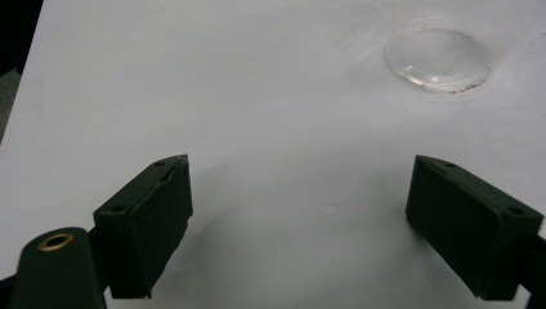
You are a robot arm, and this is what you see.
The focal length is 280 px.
- Depth of pixel x=21, y=144 from the viewer, in m? A rough figure will do.
- 0.15 metres
- Who's farther from the camera here, the cup at pixel x=439, y=58 or pixel x=392, y=225?
- the cup at pixel x=439, y=58
- Depth estimate for pixel x=246, y=215, please. Report lengths in m. A rough figure will do.
- 0.11 metres
